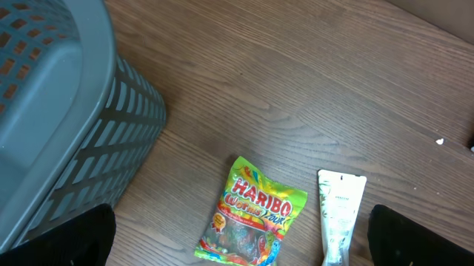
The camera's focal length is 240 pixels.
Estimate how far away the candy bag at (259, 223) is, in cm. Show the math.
Physical size ≈ 12.3 cm
Endpoints: (217, 205), (284, 235)
Size in the image = √((284 - 217)² + (235 - 205)²) = 73 px
Distance = focal length × physical size / size in the image = 240 × 12.3 / 73 = 40.4 cm
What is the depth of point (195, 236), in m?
0.409
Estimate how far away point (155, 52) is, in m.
0.420
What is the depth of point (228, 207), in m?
0.362
